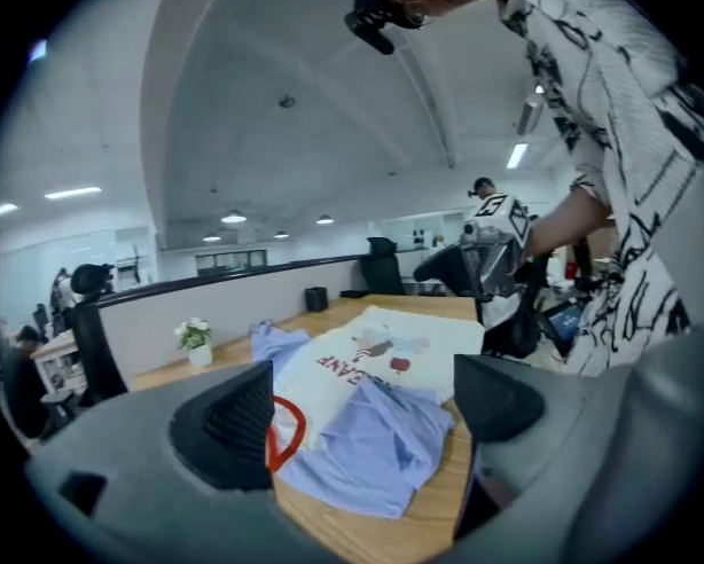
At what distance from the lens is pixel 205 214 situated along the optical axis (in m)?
4.266

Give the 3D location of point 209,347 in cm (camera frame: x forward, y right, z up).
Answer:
(42.4, -42.9, -19.9)

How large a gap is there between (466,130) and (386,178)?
2.745 meters

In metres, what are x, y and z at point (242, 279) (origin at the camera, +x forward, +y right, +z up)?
(0.652, -0.450, 0.010)

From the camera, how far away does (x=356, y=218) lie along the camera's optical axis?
5.626 metres

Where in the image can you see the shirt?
(372, 385)

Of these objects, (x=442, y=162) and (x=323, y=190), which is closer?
(x=442, y=162)

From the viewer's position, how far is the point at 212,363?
0.447m

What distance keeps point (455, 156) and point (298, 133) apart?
12.355 ft

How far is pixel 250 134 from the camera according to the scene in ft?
7.345

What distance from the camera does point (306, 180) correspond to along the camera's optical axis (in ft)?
13.993

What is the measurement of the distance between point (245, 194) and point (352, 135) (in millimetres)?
3302

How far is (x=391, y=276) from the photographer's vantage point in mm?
1419

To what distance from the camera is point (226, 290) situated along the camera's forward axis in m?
0.600

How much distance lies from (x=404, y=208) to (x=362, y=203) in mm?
1357

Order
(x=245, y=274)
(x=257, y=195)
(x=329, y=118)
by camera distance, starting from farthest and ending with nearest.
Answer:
(x=257, y=195) → (x=329, y=118) → (x=245, y=274)

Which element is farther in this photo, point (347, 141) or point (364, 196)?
point (364, 196)

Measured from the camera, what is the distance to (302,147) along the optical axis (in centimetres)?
293.6
